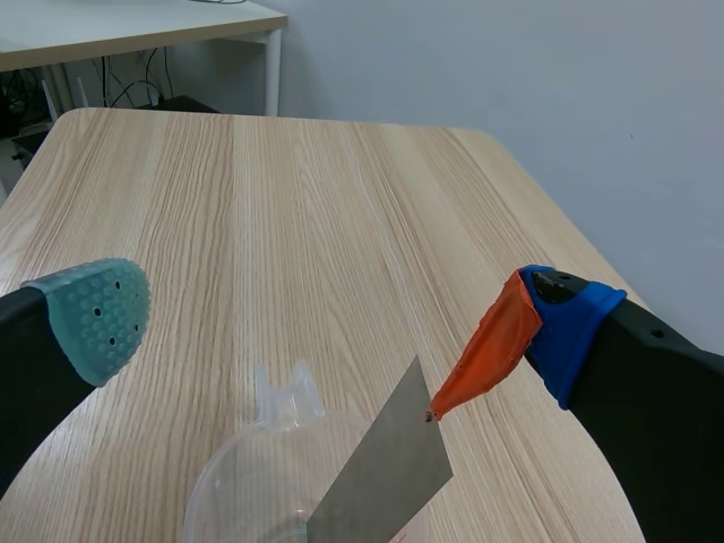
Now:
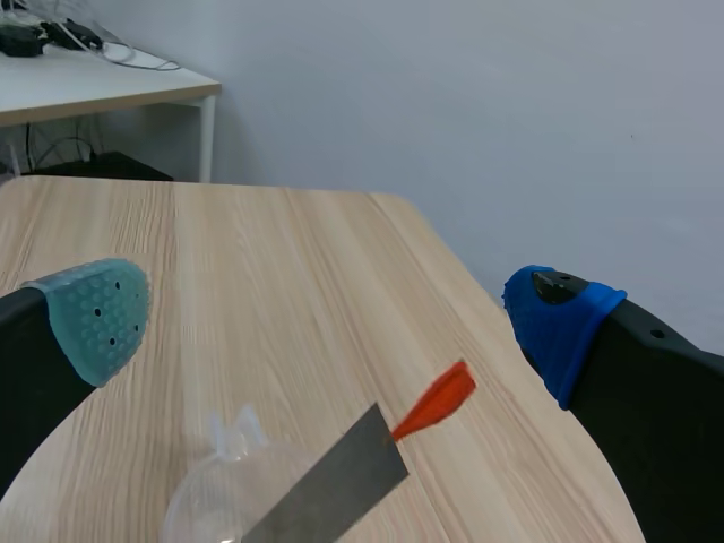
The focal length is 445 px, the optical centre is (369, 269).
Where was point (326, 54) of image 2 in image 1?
out of view
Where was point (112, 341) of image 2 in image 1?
on the gripper
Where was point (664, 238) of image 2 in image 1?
out of view
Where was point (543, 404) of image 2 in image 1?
hidden
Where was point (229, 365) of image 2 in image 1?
[286, 313]
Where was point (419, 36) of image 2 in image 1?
out of view
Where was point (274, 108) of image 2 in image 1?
[343, 39]
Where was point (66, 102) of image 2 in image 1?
[126, 34]
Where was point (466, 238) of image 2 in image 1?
[557, 184]
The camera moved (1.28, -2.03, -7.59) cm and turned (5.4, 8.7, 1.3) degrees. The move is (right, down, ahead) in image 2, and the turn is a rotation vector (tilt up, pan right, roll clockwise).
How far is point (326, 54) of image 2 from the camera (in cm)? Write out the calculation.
In image 1: out of view, so can't triangulate
Estimated depth ≈ 94.9 cm
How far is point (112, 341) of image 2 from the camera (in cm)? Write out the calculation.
In image 1: it moves with the camera, so can't triangulate
Estimated depth ≈ 9.8 cm
